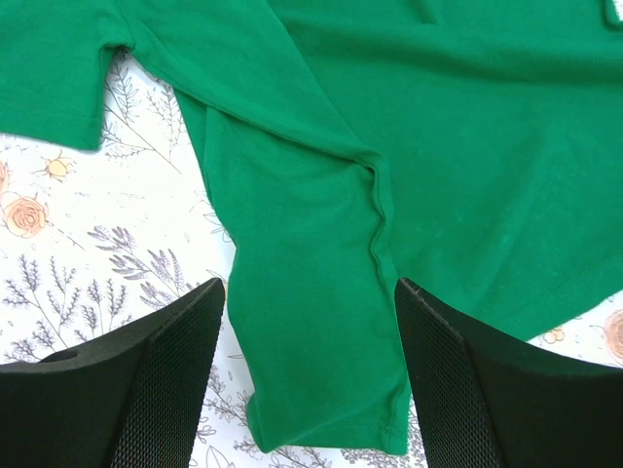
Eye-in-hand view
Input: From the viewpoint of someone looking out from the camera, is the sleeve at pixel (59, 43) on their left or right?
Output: left
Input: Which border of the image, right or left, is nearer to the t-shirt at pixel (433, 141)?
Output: right
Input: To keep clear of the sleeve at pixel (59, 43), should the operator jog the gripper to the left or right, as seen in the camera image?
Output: right
